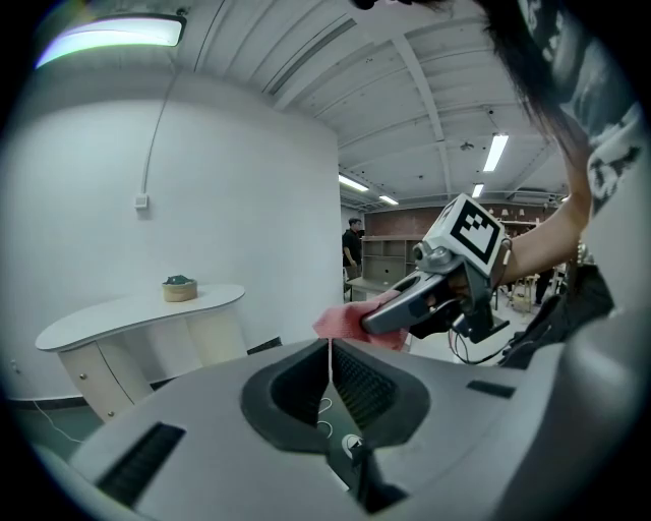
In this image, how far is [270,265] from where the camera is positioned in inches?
52.49

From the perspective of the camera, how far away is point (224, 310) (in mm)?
679

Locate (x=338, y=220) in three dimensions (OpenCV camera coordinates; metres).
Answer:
(0.151, -0.537, 1.979)

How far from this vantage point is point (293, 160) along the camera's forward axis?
1425 millimetres

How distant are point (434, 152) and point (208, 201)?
3.485 m

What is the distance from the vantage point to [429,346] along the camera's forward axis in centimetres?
146.9

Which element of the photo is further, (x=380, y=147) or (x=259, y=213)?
(x=380, y=147)

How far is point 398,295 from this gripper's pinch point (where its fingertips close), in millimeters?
99

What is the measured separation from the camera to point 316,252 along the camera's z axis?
173.1 centimetres

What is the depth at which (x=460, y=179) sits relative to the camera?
9.385 ft

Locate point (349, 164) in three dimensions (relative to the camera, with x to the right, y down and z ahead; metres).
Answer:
(0.491, -2.100, 2.993)

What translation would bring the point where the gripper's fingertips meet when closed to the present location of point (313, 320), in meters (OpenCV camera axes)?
(-0.163, 0.656, 1.656)

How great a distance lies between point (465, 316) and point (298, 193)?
5.353 ft

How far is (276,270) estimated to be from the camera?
137.9 cm

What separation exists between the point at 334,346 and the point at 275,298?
140.5 centimetres

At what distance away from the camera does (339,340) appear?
4.15 inches

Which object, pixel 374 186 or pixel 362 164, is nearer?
pixel 362 164

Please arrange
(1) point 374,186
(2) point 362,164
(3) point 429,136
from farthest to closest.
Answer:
1. (1) point 374,186
2. (2) point 362,164
3. (3) point 429,136

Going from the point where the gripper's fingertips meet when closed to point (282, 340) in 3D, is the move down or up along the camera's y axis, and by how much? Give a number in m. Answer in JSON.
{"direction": "down", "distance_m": 0.772}

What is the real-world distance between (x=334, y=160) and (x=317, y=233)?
109.1 cm

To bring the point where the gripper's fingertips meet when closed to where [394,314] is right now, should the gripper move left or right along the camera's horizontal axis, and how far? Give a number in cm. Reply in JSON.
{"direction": "right", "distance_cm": 6.3}

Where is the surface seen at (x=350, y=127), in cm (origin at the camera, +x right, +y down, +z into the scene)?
(34.7, -195.8, 182.3)

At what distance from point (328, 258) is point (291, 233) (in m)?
0.591

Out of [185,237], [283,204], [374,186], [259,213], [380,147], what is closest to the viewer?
[185,237]

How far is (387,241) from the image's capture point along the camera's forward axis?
1.942 metres

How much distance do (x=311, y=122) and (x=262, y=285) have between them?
2026mm
